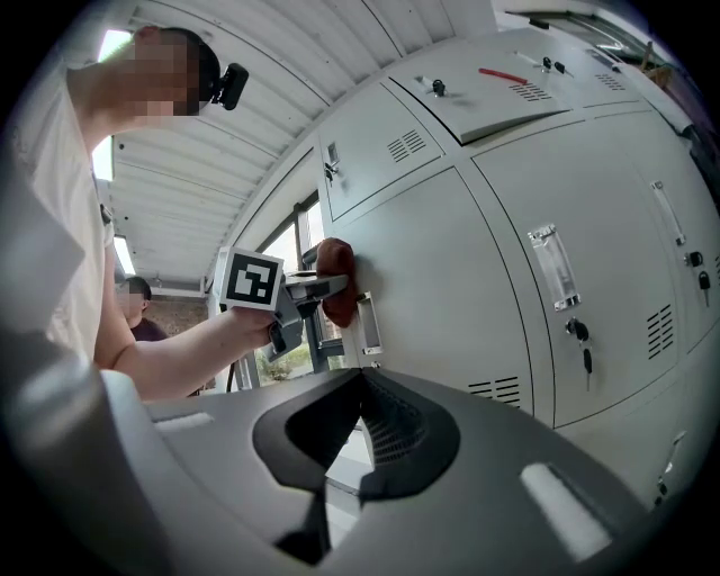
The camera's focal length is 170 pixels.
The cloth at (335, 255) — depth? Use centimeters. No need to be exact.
26
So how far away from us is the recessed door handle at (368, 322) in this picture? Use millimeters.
291
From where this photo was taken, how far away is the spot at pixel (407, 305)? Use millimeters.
253
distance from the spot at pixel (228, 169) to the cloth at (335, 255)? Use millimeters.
2166
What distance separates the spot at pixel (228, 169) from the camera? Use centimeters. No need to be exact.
135
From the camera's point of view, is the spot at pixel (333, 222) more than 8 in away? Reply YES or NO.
YES.
